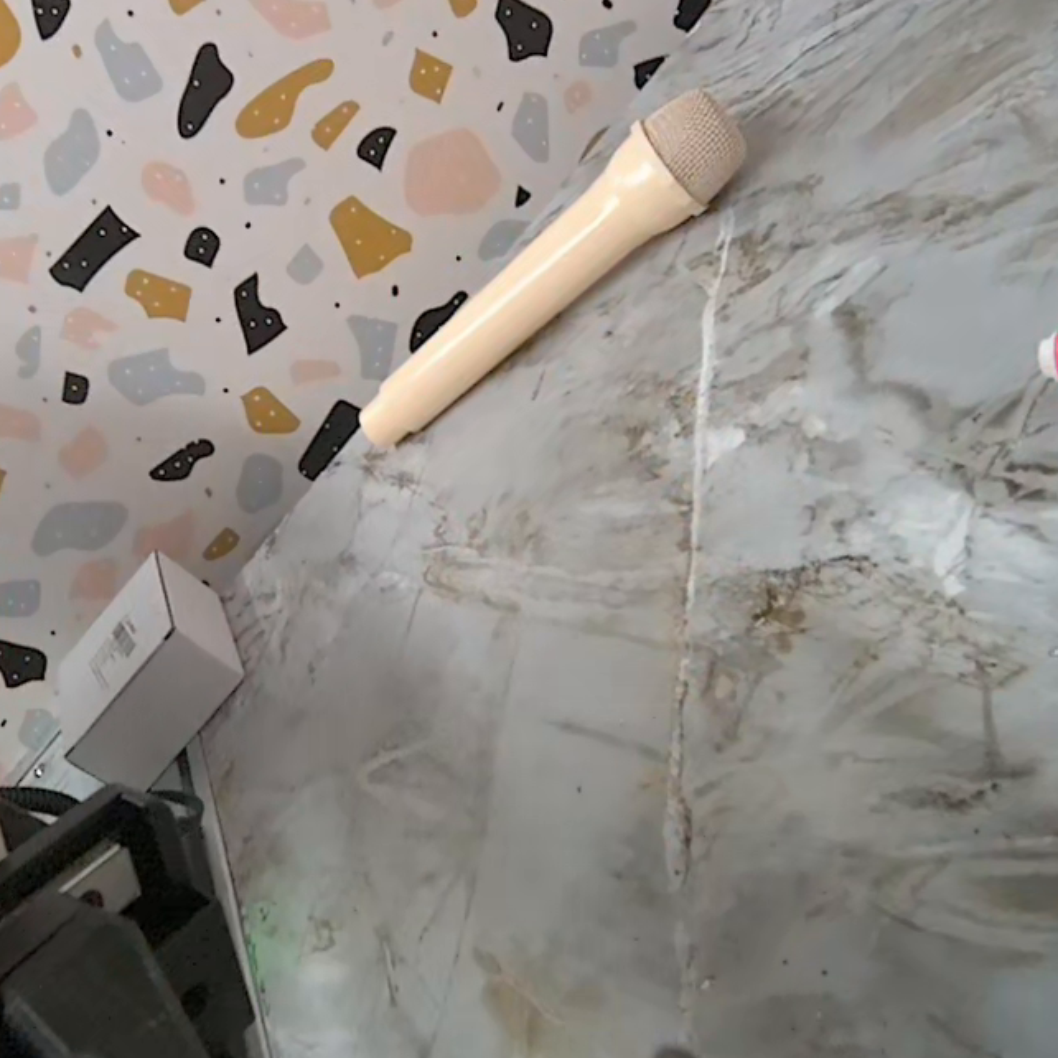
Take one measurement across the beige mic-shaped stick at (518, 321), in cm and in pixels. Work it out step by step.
True span ≈ 21.9 cm
Edge pixels: (404, 438), (724, 111)
Apparent span = √((724 − 404)² + (438 − 111)²) = 458 px
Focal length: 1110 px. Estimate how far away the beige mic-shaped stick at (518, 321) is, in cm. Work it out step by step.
Depth = focal length × true span / apparent span = 1110 × 21.9 / 458 = 53.1 cm
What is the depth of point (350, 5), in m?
0.65
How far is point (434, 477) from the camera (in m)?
0.57
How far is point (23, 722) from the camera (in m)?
0.74
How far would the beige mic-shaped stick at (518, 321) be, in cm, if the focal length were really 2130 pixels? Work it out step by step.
Depth = focal length × true span / apparent span = 2130 × 21.9 / 458 = 101.8 cm
